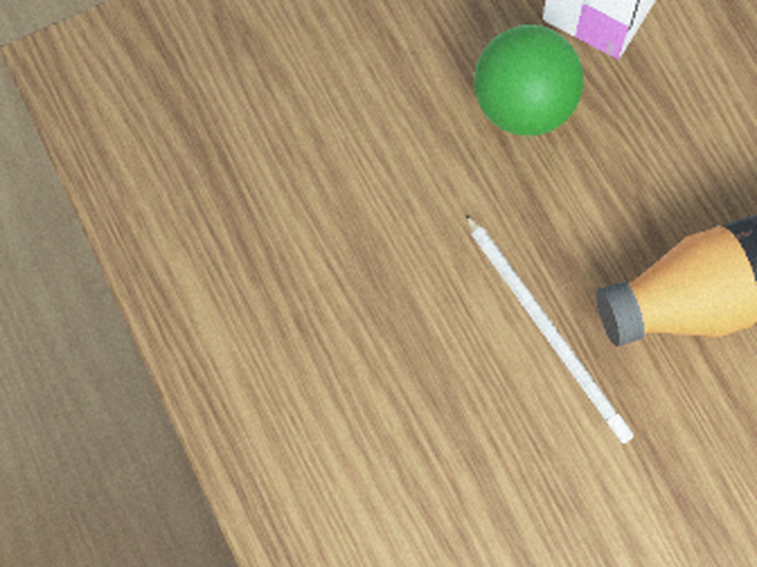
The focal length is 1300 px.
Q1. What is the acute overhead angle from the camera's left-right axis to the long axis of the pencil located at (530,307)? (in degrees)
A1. 57

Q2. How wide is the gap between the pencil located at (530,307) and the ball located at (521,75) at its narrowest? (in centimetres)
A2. 4.8

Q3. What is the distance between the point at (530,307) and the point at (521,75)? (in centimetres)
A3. 11.6

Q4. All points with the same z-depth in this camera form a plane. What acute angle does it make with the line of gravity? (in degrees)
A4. 71

